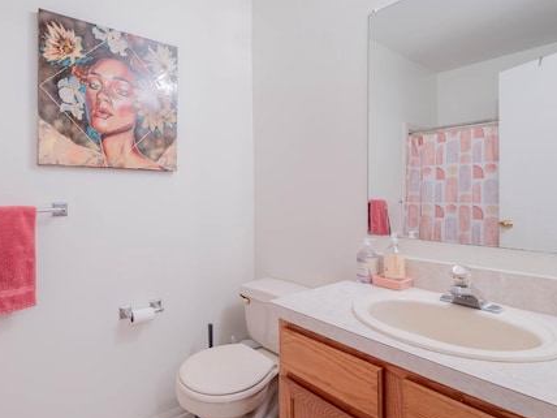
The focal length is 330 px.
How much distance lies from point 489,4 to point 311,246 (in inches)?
45.6

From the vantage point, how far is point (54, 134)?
1275 mm

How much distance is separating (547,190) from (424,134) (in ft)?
1.38

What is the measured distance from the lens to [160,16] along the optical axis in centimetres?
164

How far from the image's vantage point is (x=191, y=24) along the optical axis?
1762 mm

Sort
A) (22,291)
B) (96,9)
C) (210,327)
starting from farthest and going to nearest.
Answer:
(210,327) > (96,9) > (22,291)

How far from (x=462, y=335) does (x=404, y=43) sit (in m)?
1.12

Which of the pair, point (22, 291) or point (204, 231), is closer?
point (22, 291)

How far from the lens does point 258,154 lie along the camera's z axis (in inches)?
80.1

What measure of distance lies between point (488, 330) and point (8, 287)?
1.66 m

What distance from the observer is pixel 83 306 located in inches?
54.8

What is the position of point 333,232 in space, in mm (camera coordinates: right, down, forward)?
(252, 115, 1664)

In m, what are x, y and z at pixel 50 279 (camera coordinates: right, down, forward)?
(-0.99, 0.30, 1.30)

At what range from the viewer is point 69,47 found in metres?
1.31

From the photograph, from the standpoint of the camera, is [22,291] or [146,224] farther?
[146,224]

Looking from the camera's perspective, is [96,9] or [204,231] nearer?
[96,9]

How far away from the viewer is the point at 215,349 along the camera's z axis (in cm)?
161

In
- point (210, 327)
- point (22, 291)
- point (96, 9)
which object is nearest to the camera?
point (22, 291)

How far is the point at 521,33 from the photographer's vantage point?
1206mm

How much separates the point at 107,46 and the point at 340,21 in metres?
1.08

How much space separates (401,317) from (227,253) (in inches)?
40.6

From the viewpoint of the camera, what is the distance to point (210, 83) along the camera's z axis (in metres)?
1.85

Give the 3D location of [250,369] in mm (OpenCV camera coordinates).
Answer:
(-133, 706, 1451)
